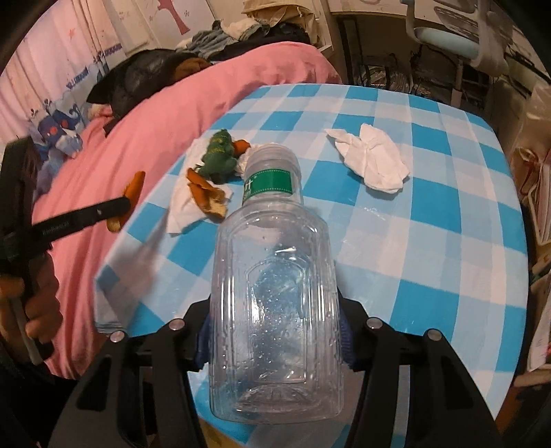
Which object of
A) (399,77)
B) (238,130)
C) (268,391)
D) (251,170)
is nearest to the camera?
(268,391)

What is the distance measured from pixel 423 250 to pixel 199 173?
0.248m

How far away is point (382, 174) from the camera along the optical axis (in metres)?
0.188

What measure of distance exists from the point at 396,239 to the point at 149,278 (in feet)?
0.821

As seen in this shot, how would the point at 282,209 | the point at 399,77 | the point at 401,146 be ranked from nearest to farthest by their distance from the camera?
the point at 282,209, the point at 401,146, the point at 399,77

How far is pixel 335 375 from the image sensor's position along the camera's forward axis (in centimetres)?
6.9

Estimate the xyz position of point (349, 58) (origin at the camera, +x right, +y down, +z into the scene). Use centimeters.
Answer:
(43.0, -101.1, 87.6)

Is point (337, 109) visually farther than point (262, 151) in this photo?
Yes

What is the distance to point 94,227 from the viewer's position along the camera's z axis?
0.857ft

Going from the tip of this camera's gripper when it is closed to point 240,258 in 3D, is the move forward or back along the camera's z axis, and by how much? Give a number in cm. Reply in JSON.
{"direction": "back", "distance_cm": 3.7}

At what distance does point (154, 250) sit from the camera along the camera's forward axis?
0.223 m

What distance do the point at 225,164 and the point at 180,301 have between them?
0.520 feet

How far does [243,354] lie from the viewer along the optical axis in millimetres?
73

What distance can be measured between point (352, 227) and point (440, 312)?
4.12 inches

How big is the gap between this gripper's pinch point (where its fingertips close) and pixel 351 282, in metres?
0.060

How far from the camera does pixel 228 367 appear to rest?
0.230 feet

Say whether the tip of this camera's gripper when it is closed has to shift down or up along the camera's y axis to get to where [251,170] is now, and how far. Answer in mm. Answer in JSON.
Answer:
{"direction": "up", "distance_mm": 77}

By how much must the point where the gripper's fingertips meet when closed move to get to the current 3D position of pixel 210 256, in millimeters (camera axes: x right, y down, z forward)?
(-64, -12, 69)

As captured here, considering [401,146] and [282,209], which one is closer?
[282,209]

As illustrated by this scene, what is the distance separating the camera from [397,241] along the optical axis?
0.511ft

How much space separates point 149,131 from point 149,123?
0.160 ft

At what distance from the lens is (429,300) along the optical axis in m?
0.122

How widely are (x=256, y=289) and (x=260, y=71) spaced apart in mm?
551

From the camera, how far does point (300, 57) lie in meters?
0.483

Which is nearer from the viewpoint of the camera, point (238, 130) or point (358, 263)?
point (358, 263)

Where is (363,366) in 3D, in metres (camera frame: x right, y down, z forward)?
(0.033, 0.051, 0.063)

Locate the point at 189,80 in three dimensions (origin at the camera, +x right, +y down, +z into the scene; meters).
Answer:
(-0.274, -0.479, 0.503)
